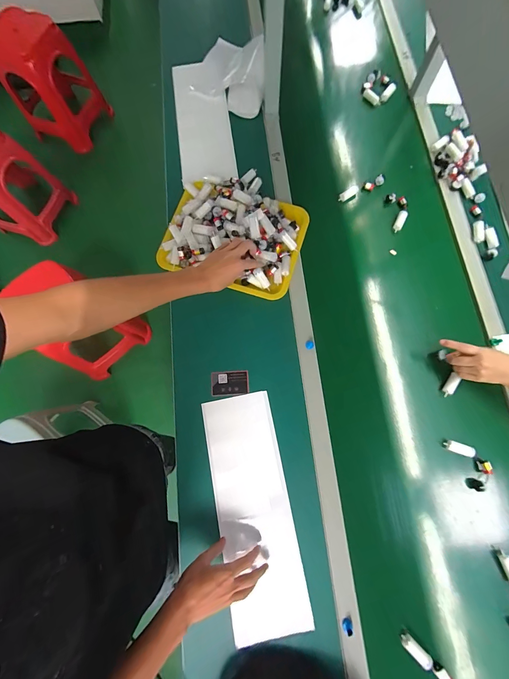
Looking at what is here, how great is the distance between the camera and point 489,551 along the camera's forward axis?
0.578 m

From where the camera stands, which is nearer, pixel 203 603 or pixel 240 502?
pixel 203 603

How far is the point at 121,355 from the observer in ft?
4.497

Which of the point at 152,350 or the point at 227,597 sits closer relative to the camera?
the point at 227,597

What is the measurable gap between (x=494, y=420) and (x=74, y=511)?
0.842 meters

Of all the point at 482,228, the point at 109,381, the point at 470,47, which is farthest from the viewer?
the point at 109,381

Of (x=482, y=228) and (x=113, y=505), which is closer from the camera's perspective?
(x=113, y=505)

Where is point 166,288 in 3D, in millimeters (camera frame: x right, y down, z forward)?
(-151, -88, 485)

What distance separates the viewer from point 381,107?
0.894m

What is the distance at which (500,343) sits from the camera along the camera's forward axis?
64.7 cm

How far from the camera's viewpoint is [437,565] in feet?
1.880

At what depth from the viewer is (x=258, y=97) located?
2.698ft

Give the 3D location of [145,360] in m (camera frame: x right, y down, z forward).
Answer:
(-0.566, 0.109, 1.453)

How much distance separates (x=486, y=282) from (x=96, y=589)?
95.0 cm

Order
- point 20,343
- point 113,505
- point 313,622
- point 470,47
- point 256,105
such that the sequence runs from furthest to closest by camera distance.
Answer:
1. point 470,47
2. point 256,105
3. point 313,622
4. point 113,505
5. point 20,343

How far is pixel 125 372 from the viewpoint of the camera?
1444 mm

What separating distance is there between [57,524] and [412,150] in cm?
113.5

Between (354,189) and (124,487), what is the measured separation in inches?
32.99

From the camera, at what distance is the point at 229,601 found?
468 mm

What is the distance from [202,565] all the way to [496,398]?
73.0cm

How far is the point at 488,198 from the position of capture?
2.412 ft

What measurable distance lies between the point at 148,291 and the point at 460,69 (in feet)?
4.450

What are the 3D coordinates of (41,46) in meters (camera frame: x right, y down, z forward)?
(-1.110, -1.525, 1.463)
